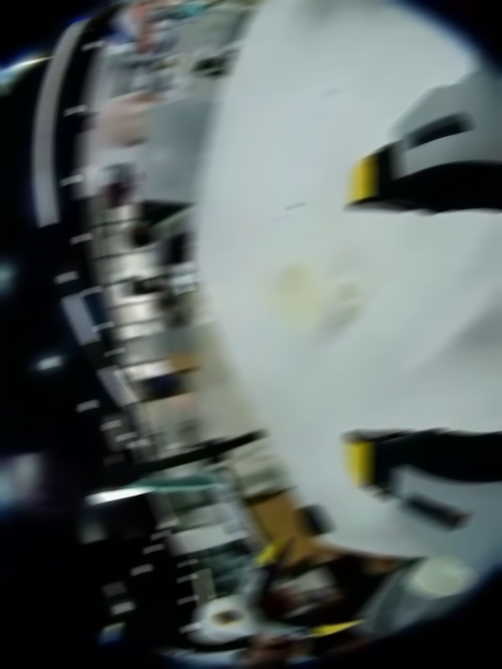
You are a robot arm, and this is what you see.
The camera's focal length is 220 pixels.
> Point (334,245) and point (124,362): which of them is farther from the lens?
point (124,362)
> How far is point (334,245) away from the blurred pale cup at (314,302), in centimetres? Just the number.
10.5
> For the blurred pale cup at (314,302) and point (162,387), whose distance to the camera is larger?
point (162,387)
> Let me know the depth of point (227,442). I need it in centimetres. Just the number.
63.2
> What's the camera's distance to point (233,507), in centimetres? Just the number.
43.1
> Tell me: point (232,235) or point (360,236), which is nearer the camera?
point (360,236)
